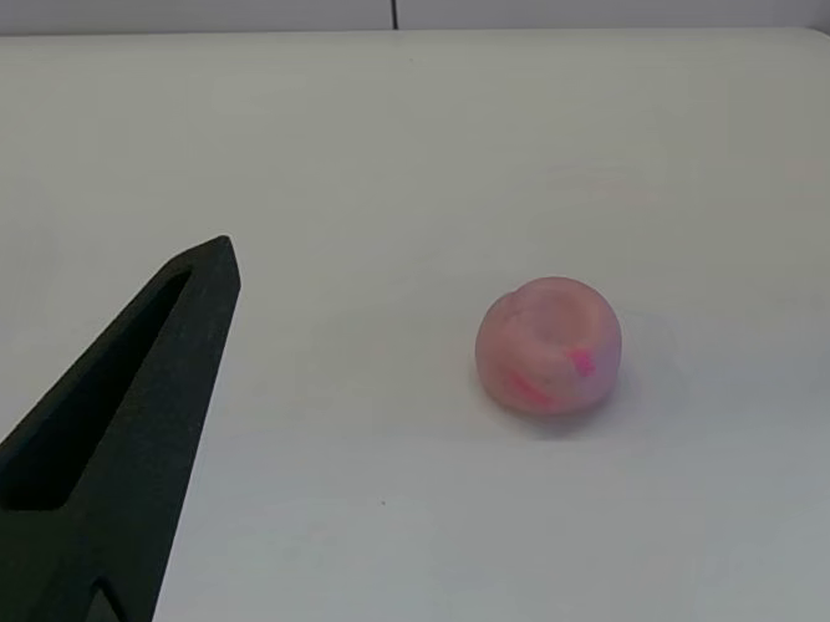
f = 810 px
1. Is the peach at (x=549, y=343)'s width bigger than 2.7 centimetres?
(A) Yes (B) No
(A)
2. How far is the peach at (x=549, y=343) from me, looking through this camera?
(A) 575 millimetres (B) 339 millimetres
(B)
